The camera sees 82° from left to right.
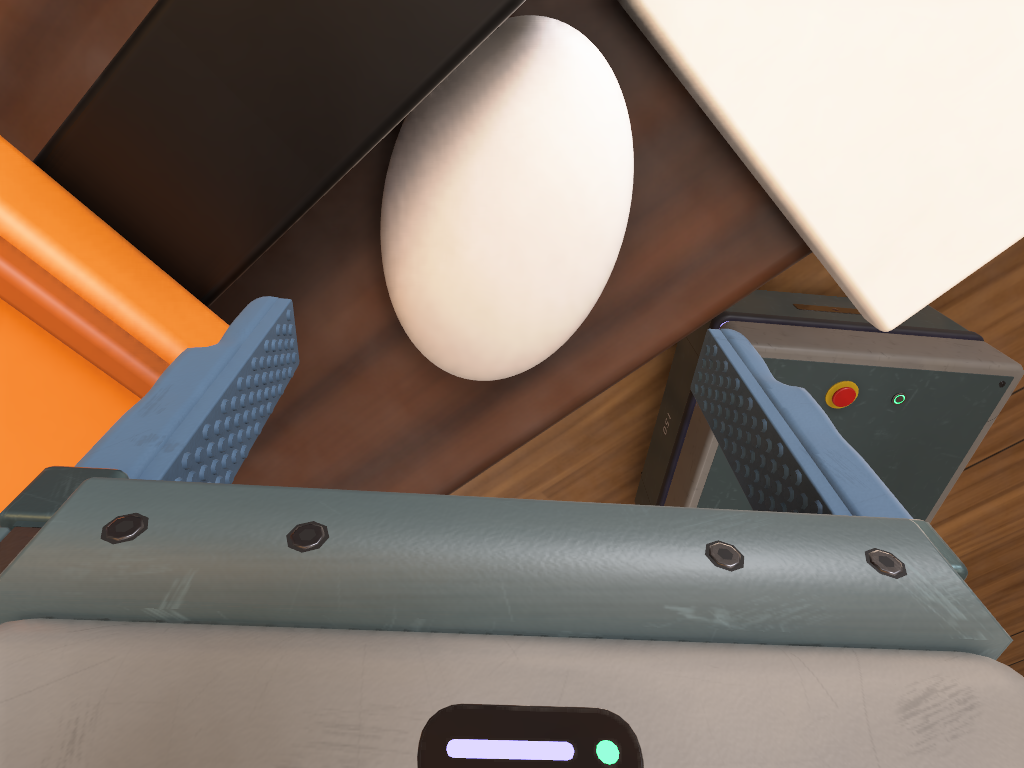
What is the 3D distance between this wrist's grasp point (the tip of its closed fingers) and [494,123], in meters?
0.074

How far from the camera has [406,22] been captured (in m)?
0.153

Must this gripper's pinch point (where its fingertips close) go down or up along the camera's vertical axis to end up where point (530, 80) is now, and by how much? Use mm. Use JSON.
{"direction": "up", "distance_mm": 81}

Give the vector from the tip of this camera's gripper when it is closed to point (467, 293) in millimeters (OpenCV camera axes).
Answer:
(-14, -23, 55)

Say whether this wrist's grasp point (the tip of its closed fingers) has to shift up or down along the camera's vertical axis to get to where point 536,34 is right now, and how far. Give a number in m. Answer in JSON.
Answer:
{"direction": "up", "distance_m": 0.094}

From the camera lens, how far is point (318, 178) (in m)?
0.173

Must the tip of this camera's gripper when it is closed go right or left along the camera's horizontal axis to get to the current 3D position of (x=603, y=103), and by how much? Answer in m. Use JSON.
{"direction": "right", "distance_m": 0.031}

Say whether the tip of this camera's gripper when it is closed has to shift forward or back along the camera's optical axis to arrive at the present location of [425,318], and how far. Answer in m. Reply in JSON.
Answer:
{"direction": "forward", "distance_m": 0.069}

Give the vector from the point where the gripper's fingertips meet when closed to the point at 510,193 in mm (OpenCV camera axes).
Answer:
(2, -52, 31)

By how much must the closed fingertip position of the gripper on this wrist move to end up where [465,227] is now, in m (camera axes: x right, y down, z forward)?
(-0.013, -0.043, 0.040)

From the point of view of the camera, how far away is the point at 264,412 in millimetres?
137

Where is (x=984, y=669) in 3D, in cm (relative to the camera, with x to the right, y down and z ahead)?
(4.9, 3.0, 6.2)

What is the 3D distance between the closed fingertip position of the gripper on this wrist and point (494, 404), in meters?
0.118

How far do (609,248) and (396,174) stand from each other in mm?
79

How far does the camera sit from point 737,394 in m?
0.140

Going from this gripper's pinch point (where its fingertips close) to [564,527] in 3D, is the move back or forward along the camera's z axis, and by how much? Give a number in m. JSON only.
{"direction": "back", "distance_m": 0.089}

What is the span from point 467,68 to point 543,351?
10.4cm

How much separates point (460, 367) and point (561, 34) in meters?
0.126

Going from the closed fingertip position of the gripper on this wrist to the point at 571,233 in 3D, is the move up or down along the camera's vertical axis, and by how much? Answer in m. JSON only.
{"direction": "up", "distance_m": 0.041}

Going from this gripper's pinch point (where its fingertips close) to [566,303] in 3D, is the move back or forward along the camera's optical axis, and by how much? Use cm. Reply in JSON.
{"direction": "forward", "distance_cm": 5.5}
